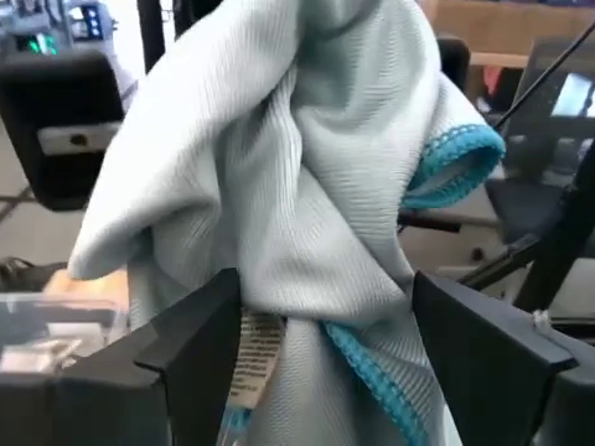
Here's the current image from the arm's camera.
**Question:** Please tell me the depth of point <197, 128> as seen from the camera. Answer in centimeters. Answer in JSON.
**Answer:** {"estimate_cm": 9.0}

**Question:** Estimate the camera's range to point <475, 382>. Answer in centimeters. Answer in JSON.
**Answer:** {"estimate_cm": 8.0}

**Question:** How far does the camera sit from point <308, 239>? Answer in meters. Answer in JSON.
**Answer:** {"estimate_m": 0.098}

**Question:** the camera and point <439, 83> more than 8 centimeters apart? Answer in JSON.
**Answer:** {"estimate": true}

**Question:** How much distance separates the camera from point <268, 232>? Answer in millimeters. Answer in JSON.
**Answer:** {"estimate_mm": 100}

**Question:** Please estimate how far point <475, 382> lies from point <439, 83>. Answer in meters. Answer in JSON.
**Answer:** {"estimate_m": 0.072}

